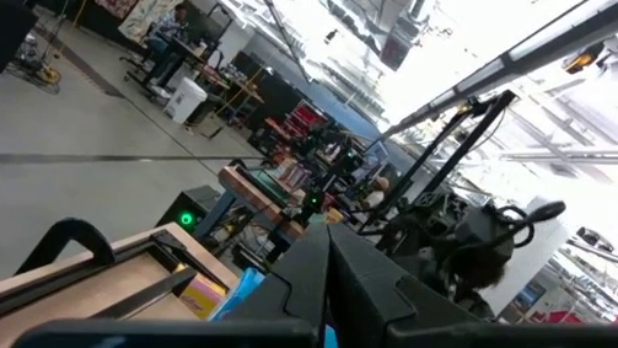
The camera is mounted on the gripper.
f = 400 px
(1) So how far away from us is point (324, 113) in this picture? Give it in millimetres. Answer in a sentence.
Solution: The estimated depth of point (324, 113) from the camera is 5253mm.
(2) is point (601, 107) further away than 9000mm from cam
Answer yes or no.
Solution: no
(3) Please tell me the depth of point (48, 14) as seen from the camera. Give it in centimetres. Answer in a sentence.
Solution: Relative to the camera, point (48, 14) sits at a depth of 402.9cm.
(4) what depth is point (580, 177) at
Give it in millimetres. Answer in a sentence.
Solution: Point (580, 177) lies at roughly 4506mm from the camera.
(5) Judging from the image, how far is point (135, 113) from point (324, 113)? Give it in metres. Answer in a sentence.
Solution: The Euclidean distance from point (135, 113) to point (324, 113) measures 2.368m.
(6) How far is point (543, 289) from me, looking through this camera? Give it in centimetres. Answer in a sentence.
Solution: The z-distance from the camera to point (543, 289) is 464.1cm.
